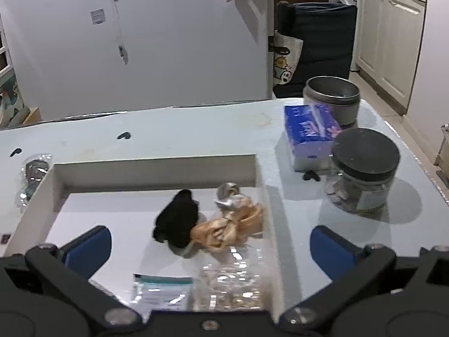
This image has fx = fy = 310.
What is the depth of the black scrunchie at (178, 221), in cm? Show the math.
Physical size ≈ 7.2 cm
Opposite edges: (166, 243), (192, 193)
Apparent size = sqrt((192 - 166)^2 + (243 - 193)^2) = 56 px
Depth = focal length * physical size / apparent size = 310 * 7.2 / 56 = 39.9 cm
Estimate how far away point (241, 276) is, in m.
0.294
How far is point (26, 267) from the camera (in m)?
0.074
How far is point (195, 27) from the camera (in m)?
1.131
